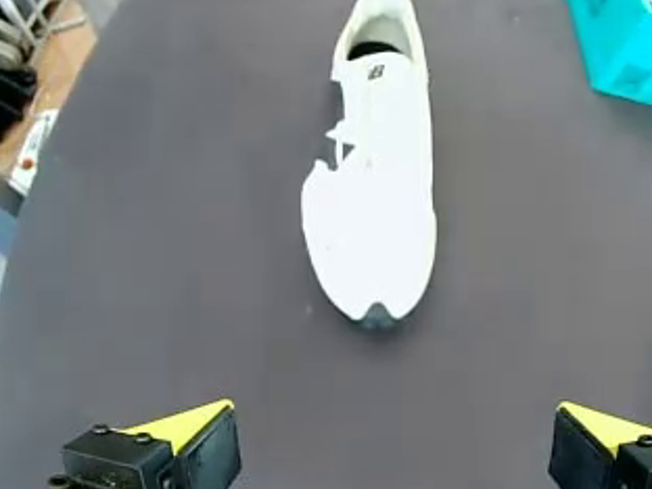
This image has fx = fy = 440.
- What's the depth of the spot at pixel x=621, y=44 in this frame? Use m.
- approx. 0.36 m
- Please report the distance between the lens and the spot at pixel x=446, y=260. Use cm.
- approx. 37 cm
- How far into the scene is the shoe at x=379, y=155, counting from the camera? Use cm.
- approx. 32 cm
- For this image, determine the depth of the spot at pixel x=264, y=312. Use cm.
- approx. 37 cm
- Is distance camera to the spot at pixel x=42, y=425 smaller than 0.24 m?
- nope
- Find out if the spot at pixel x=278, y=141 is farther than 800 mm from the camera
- nope
